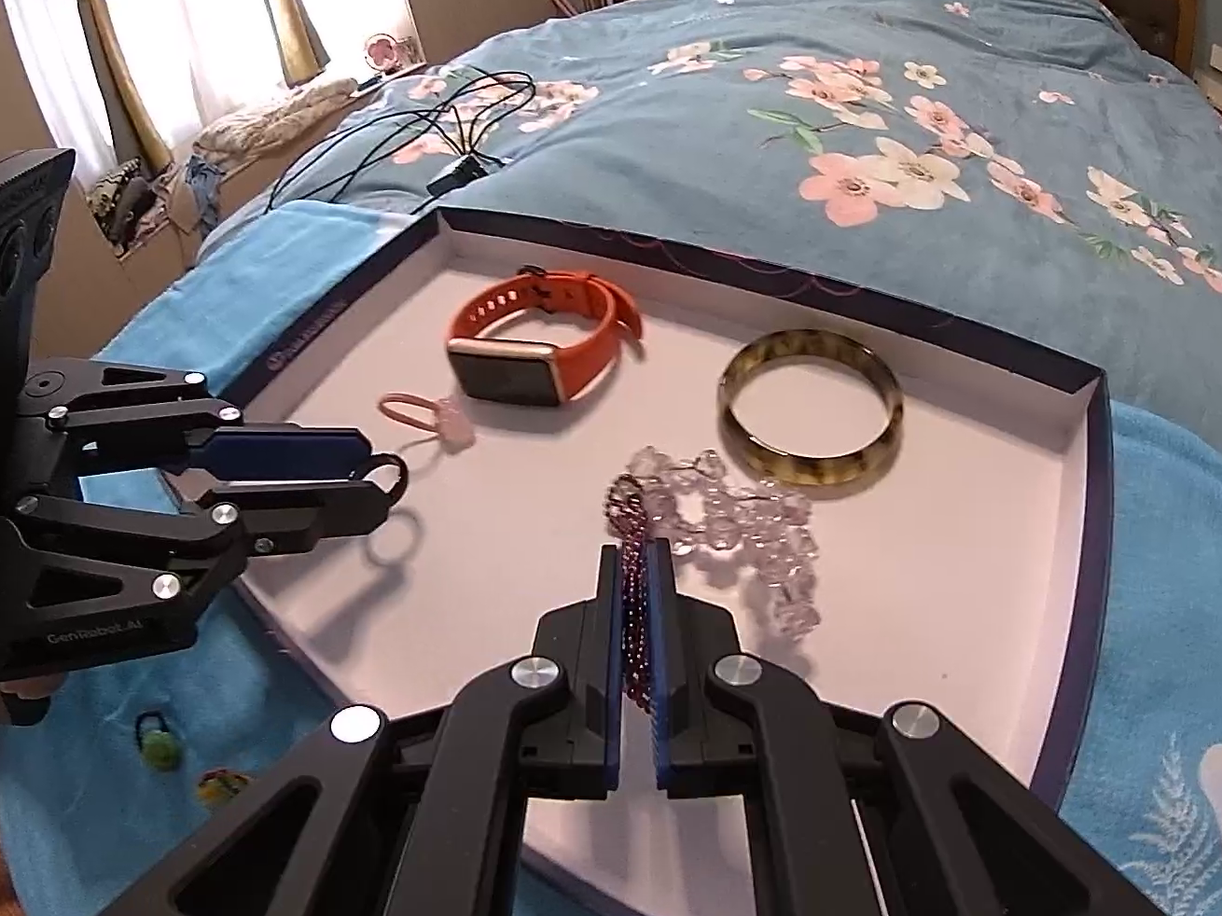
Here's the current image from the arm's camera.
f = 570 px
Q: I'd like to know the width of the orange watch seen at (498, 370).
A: 7.0 cm
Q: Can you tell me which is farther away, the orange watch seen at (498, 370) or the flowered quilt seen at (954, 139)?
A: the flowered quilt
